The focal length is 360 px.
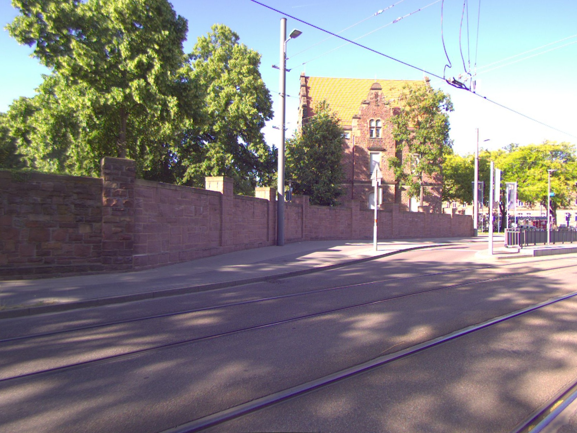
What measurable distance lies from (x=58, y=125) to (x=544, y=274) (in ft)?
59.8

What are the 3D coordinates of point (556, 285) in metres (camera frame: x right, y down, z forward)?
(6.43, 1.58, 8.60)

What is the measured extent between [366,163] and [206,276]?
37706mm

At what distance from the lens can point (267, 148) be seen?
108ft

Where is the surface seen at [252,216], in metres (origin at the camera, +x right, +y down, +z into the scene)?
(-1.55, 0.01, 15.42)

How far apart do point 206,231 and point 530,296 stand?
9.22m

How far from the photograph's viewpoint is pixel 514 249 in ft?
57.6

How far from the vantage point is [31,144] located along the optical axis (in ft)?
49.3

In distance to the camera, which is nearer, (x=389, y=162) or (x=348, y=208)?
(x=348, y=208)

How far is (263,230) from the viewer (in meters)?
16.4

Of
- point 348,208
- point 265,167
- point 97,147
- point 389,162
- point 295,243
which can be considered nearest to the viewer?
point 295,243

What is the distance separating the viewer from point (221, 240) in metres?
12.9

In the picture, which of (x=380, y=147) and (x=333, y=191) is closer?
(x=333, y=191)

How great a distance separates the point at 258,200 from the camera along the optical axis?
52.0 feet

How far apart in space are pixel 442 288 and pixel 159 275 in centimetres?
655

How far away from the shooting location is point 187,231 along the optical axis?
11.2 meters

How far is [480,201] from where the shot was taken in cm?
4346

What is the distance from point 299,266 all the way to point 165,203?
4.27 meters

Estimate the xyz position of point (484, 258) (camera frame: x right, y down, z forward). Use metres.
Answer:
(7.82, 1.61, 14.28)

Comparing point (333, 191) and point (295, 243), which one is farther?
point (333, 191)

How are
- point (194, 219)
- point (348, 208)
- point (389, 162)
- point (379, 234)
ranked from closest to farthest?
point (194, 219), point (348, 208), point (379, 234), point (389, 162)

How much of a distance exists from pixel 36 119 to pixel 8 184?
28.1 ft

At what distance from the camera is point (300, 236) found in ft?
68.9
